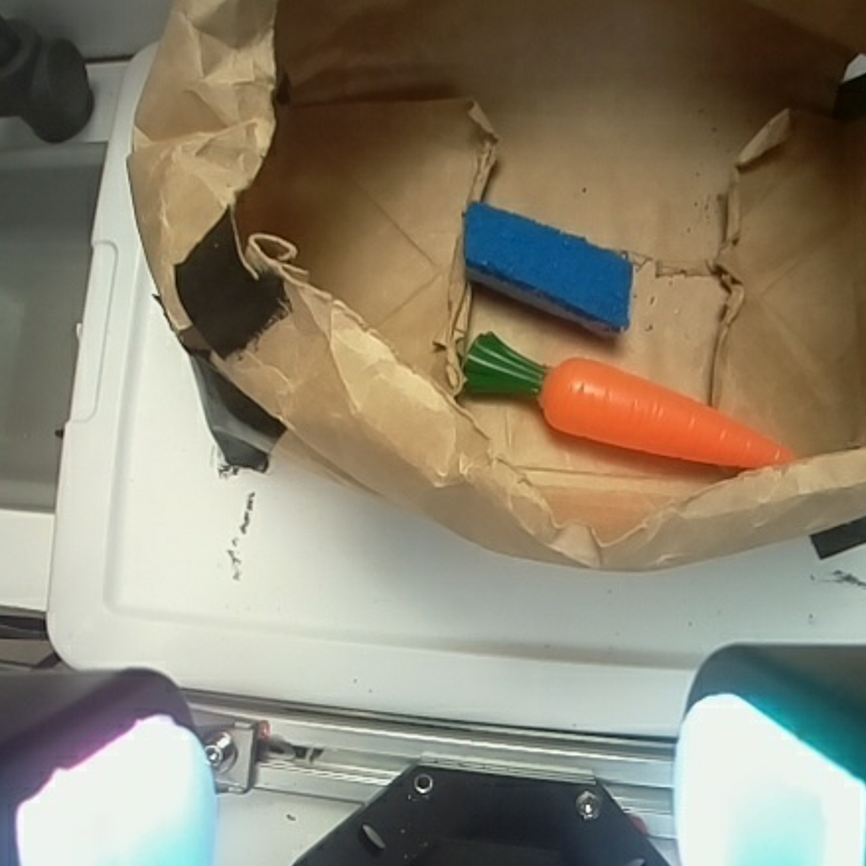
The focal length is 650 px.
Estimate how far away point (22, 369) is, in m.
0.370
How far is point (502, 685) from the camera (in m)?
0.247
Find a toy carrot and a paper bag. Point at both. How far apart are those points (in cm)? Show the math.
Toy carrot: at (592, 401), depth ≈ 23.6 cm
Paper bag: at (837, 288), depth ≈ 24.6 cm
Gap in the image plane ≈ 11.1 cm
Depth gap = 24.6 - 23.6 = 1.0 cm
Distance = sqrt(gap in the image plane^2 + depth gap^2) = sqrt(11.1^2 + 1.0^2) = 11.1 cm
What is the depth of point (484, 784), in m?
0.229
